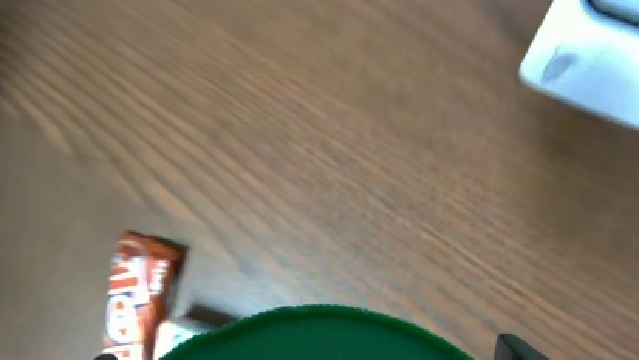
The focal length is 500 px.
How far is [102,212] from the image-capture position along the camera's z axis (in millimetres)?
368

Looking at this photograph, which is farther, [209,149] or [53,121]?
[53,121]

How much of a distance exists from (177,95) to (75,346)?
0.203 metres

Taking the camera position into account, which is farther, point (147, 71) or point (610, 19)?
point (147, 71)

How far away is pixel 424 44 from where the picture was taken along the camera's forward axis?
0.334 metres

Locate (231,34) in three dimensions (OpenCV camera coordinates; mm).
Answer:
(-64, -104, 363)

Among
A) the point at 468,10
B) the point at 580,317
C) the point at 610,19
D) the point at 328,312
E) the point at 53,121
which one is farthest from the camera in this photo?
the point at 53,121

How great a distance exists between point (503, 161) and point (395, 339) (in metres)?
0.267

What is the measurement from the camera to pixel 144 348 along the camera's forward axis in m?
0.328

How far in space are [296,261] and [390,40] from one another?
0.160 meters

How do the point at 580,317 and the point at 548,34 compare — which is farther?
the point at 580,317

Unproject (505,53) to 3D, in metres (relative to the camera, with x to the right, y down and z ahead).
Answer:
(0.116, -0.079, 0.323)

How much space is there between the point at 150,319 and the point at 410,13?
0.881ft

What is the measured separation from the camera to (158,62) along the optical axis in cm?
37.2

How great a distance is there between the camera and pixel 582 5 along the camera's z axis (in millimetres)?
253

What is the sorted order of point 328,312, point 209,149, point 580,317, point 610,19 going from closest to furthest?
point 328,312
point 610,19
point 580,317
point 209,149

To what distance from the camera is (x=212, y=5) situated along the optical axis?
36.8cm

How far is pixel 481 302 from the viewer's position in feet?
1.016

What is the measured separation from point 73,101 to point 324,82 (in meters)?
0.198

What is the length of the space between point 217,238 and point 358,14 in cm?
18.1

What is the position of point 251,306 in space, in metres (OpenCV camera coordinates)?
(-0.047, 0.087, 0.338)

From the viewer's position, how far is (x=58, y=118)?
0.385 metres

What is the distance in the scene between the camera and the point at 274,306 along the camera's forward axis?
335 millimetres
